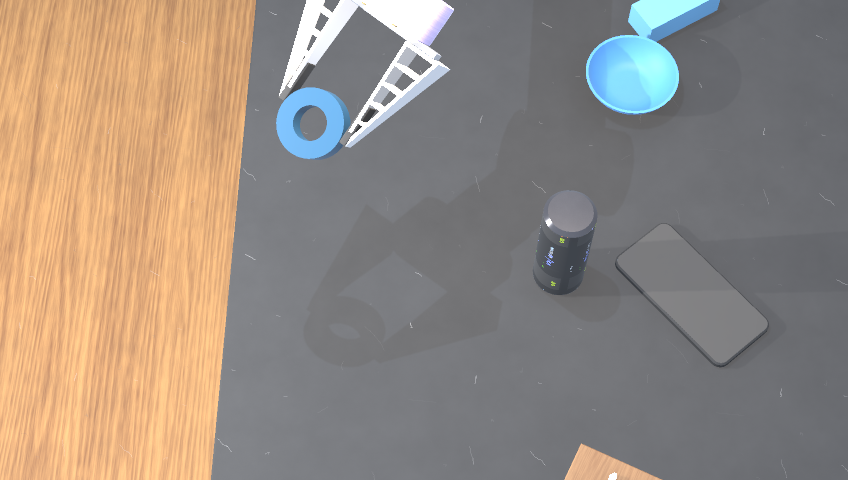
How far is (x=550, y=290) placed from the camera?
6.070 ft

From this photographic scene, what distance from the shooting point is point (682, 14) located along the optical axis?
1995mm

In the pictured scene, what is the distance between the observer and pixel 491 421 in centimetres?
179.2

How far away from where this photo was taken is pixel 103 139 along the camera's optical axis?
8.642 feet

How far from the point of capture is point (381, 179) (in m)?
1.920

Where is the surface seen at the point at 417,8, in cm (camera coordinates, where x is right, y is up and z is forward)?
(-0.6, 20.0, 155.6)

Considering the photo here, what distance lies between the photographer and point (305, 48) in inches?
63.80

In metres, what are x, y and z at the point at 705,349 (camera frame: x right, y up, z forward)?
(0.286, -0.111, 1.827)

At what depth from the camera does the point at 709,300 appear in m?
1.854

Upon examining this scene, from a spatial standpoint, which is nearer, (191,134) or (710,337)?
(710,337)

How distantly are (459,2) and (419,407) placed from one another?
49.7 cm

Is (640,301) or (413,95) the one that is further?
(640,301)

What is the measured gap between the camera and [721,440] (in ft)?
5.872

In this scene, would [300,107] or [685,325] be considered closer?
[300,107]

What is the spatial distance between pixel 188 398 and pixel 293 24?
65.4 centimetres

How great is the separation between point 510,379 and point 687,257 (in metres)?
0.233

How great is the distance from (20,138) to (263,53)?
2.505 feet

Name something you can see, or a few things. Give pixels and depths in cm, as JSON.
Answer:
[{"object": "phone", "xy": [692, 294], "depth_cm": 185.6}]
